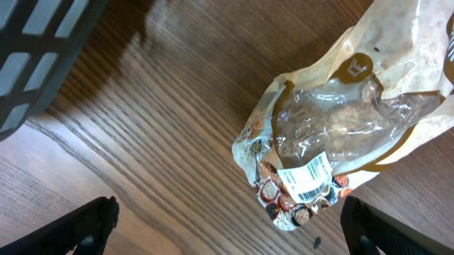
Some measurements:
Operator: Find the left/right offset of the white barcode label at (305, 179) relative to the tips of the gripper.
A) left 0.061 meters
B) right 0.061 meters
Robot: B
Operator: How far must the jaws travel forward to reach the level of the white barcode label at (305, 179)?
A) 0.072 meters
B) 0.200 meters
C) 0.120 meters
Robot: A
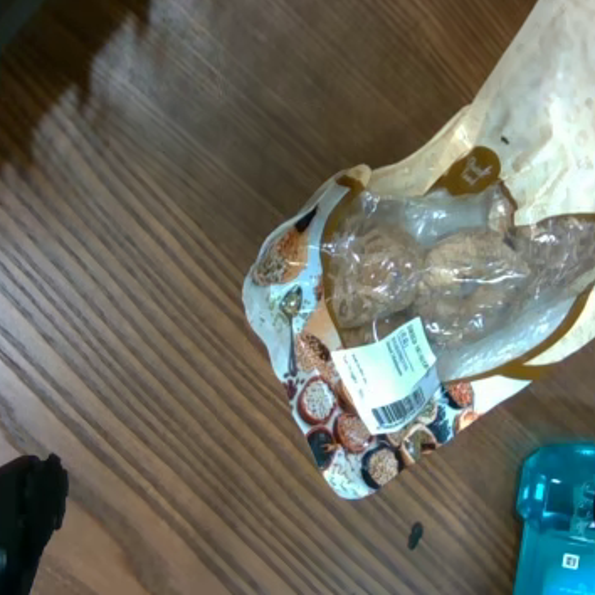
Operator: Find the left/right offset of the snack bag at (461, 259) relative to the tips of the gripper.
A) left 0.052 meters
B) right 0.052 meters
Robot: B
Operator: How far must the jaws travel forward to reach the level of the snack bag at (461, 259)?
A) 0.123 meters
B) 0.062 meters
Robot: A
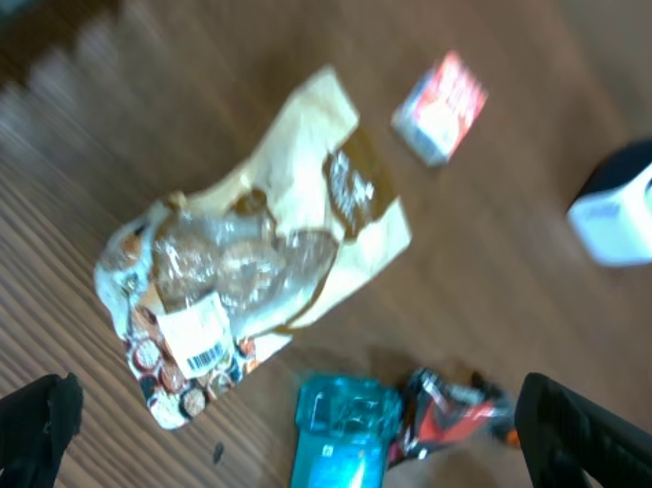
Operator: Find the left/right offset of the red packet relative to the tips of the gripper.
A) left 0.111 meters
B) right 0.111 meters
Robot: B
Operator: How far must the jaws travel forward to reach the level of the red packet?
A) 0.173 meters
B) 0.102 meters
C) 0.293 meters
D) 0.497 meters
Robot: C
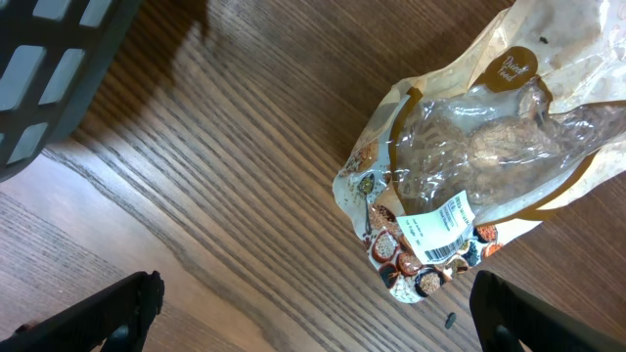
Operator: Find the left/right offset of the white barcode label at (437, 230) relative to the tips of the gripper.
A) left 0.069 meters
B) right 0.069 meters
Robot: B
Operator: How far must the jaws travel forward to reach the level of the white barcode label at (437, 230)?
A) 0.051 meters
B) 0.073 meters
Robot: B
